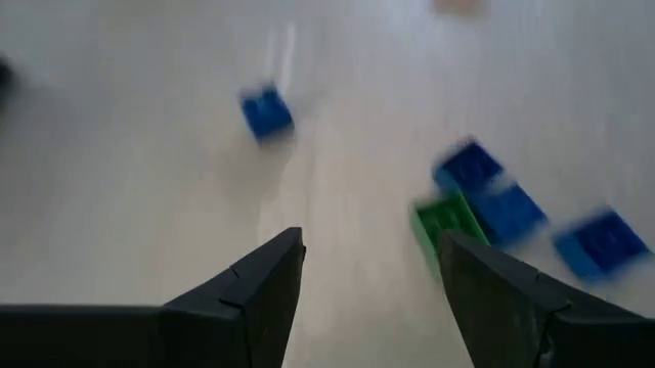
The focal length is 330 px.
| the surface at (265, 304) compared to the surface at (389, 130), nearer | surface at (265, 304) |
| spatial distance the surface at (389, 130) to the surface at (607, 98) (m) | 0.16 |
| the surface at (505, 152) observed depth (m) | 0.23 |
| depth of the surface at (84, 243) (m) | 0.24 |
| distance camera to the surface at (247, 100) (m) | 0.25 |
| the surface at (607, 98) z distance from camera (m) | 0.24 |
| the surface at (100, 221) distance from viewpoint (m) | 0.24 |
